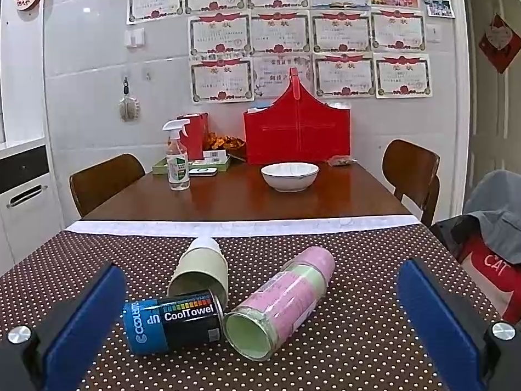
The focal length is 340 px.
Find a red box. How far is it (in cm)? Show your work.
Position in the image: (298, 128)
Edges: (243, 118), (349, 113)
Apparent span = √((349 - 243)² + (118 - 113)²) = 106 px
Real span ≈ 41.4 cm
Depth = focal length · real span / apparent span = 340 · 41.4 / 106 = 132.8 cm
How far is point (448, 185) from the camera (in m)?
1.521
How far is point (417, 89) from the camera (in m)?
1.431
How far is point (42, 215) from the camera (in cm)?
147.9
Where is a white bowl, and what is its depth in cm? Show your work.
Position in the image: (304, 176)
Edges: (263, 177), (316, 177)
Apparent span = 316 - 263 = 53 px
Real span ≈ 14.9 cm
Depth = focal length · real span / apparent span = 340 · 14.9 / 53 = 95.6 cm
